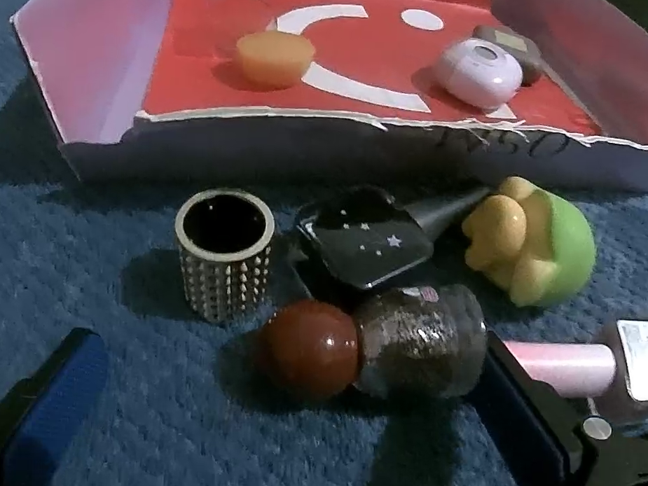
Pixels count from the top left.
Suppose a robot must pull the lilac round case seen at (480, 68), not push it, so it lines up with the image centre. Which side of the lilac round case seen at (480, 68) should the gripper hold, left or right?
left
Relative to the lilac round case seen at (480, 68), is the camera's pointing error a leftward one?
yes
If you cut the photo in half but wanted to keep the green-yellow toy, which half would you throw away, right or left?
left
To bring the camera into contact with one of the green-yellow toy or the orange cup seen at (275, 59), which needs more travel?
the orange cup
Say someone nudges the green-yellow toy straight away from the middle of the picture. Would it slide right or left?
right
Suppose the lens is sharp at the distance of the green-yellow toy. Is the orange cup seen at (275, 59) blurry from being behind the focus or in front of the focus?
behind the focus
